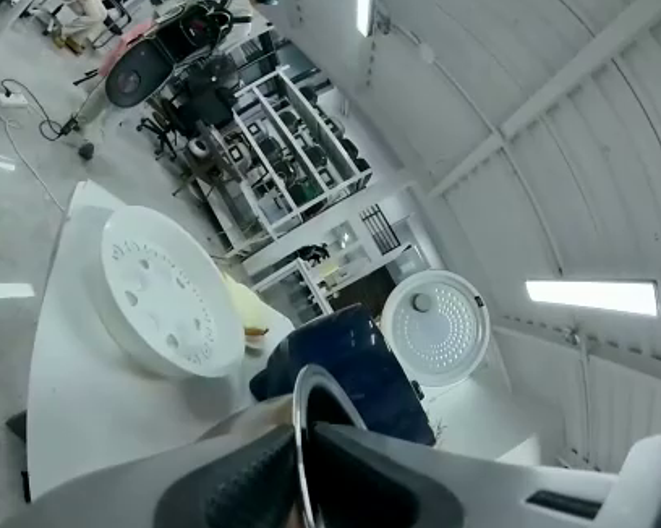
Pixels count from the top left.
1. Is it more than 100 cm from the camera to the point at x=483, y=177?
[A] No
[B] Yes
B
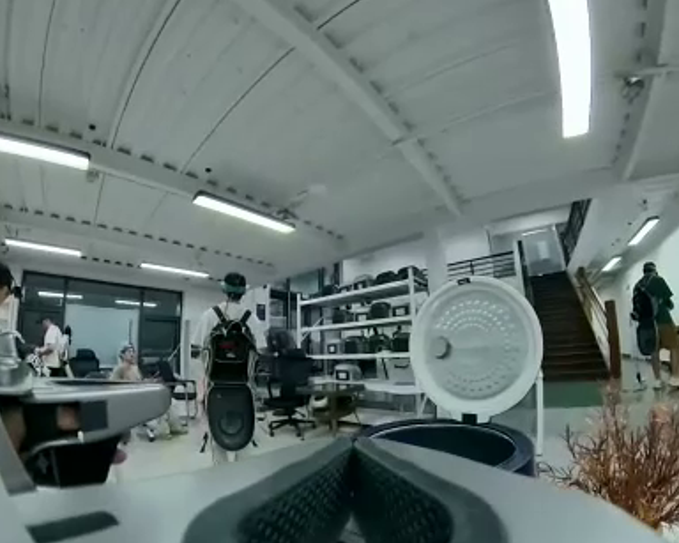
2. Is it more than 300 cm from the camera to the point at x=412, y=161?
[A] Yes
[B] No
B
